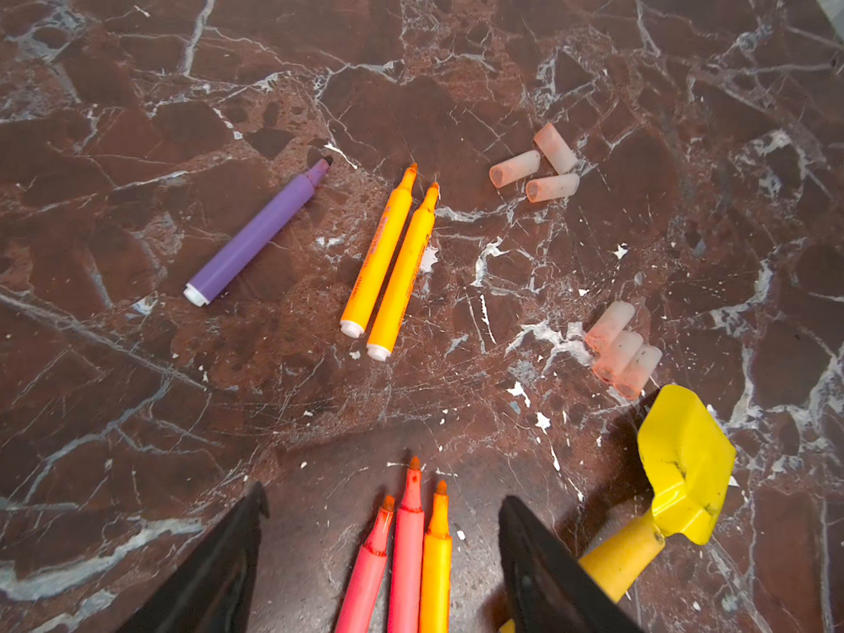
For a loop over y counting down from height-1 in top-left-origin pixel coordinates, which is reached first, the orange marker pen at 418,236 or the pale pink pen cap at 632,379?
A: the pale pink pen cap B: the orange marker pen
A
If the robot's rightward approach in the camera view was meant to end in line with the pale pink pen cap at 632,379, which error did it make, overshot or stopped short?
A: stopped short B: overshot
A
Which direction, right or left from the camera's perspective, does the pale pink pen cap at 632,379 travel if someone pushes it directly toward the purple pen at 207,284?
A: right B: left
B
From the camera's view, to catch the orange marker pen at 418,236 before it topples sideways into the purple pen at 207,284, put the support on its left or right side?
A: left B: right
A
